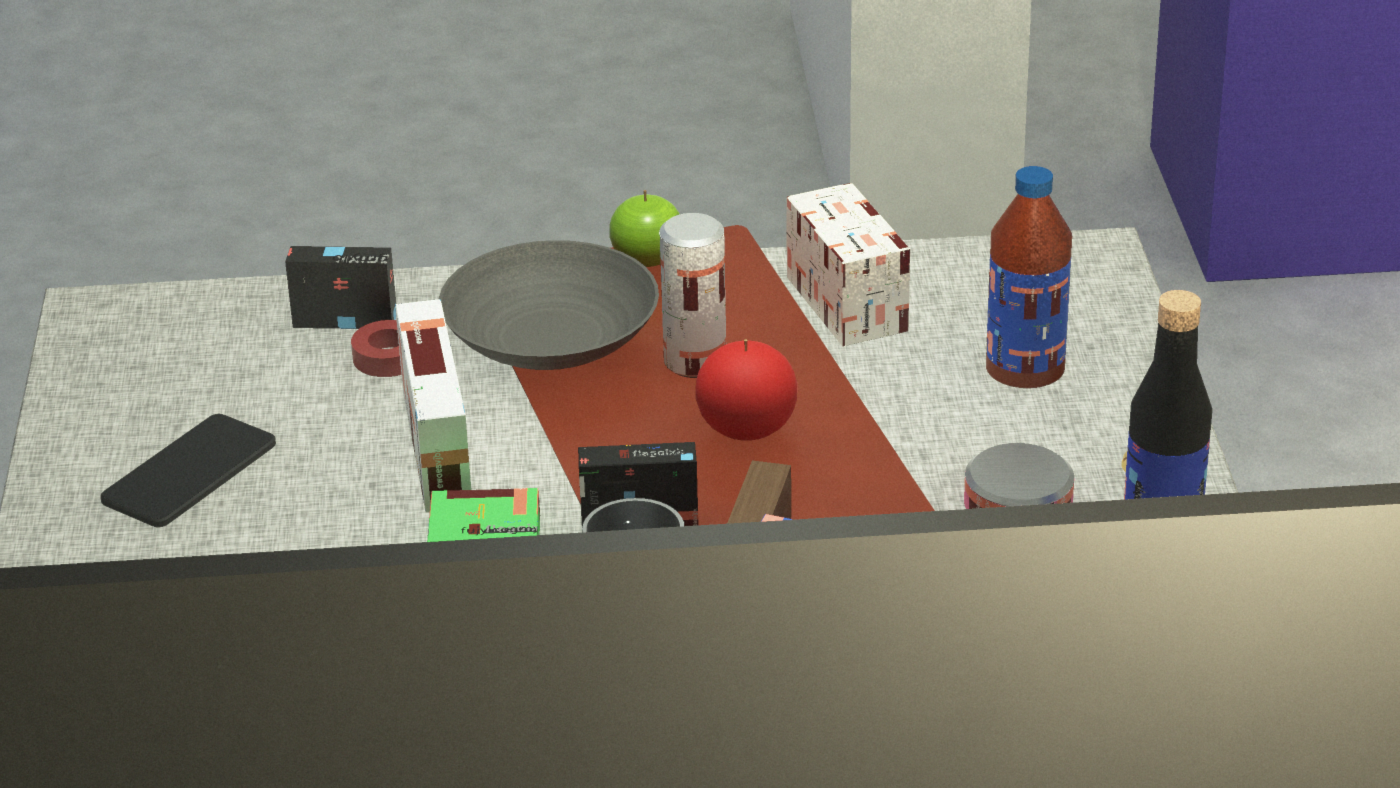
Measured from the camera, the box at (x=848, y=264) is 2.49 meters away.
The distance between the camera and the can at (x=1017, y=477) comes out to 2.31 meters.
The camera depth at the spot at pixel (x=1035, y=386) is 2.48 meters.
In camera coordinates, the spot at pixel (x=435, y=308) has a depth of 2.43 meters.
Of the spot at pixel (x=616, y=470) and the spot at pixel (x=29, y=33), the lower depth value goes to the spot at pixel (x=616, y=470).
